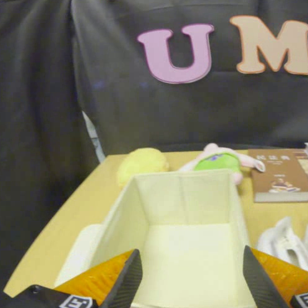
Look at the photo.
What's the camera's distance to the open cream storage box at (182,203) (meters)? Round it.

0.41 m

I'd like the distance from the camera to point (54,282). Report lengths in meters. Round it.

0.33 m

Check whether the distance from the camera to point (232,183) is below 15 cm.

no

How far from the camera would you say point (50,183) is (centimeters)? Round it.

74 cm

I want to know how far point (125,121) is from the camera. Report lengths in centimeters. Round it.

97 cm

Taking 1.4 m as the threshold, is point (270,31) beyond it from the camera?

no

